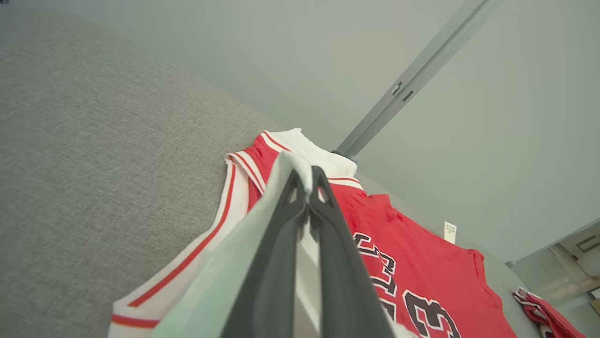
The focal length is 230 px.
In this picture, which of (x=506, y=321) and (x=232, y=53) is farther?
(x=232, y=53)

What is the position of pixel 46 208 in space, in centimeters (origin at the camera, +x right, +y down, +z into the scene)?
(-14.3, 2.7, 12.1)

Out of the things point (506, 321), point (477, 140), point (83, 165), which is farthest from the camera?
point (477, 140)

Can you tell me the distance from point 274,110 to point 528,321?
2.277ft

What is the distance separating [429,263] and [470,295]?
78 millimetres

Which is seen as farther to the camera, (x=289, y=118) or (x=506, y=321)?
(x=289, y=118)

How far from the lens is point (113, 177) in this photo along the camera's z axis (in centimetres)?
15.3

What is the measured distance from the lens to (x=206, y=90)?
12.17 inches

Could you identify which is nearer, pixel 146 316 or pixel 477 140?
pixel 146 316

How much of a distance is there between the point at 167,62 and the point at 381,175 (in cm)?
69.3

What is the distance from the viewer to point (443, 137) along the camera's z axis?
691mm

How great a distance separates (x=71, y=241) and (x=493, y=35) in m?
0.803

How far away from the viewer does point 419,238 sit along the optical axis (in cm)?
32.1

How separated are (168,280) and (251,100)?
58.0cm

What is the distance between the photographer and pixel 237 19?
21.16 inches

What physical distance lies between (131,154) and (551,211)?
1293mm

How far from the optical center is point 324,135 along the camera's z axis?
2.314 ft

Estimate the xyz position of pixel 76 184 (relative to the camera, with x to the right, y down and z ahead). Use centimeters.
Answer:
(-14.1, 1.4, 13.8)

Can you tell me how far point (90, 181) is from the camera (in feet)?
0.471

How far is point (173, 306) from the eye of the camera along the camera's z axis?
124mm

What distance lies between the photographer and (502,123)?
25.69 inches

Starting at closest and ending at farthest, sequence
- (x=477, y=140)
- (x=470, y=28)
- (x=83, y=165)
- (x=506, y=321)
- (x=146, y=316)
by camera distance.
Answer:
1. (x=146, y=316)
2. (x=83, y=165)
3. (x=506, y=321)
4. (x=470, y=28)
5. (x=477, y=140)

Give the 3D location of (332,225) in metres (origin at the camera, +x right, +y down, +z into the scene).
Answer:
(0.010, 0.020, 0.072)
